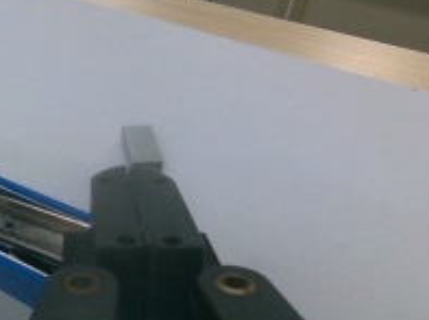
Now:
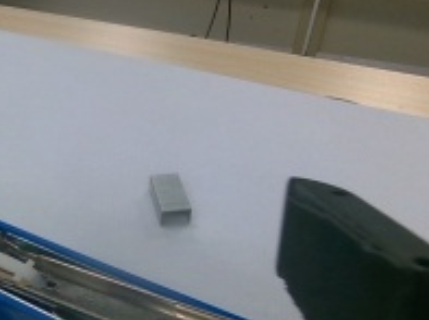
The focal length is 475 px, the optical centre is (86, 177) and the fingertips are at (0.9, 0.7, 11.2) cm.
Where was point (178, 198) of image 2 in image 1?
[150, 150]
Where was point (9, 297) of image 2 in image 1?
out of view
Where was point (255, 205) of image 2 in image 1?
[229, 161]
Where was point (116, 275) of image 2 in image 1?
[78, 216]
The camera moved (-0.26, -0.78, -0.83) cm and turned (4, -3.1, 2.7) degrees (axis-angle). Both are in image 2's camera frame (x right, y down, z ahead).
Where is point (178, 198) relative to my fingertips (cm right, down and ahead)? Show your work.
Same point in image 1: (150, 150)
Lens distortion: small
Without the rotation = (150, 150) rotated by (-4, 3.1, -2.7) degrees = (176, 179)
Disparity in y = 179 - 198 = -19 px
Pixels from centre = 179 - 177 = 2 px
Depth = (focal length · move down - pixels from centre · move ahead) / disparity = (475 · (-0.78) - 2 · (-0.83)) / (-19) = (-370.5 - (-1.66)) / (-19) = -368.84 / (-19) = 19.4 cm
Right of the camera = (x - centre x) · depth / focal length = (178 - 86) · 19.4 / 475 = 3.8 cm
Down from the camera = (y - centre y) · depth / focal length = (198 - 177) · 19.4 / 475 = 0.9 cm
Offset = (right, down, depth) - fingertips = (3.8, 0.9, 19.4) - (0.9, 0.7, 11.2) = (2.9, 0.2, 8.2) cm
Between the fingers? no
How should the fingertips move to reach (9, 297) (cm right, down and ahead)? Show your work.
Same point in image 1: out of view, so can't triangulate
Estimated depth ≈ 12.9 cm
Right of the camera = (x - centre x) · depth / focal length = (9 - 86) · 12.9 / 475 = -2.1 cm
Down from the camera = (y - centre y) · depth / focal length = (297 - 177) · 12.9 / 475 = 3.3 cm
Offset = (right, down, depth) - fingertips = (-2.1, 3.3, 12.9) - (0.9, 0.7, 11.2) = (-3.0, 2.6, 1.7) cm
Between the fingers? no
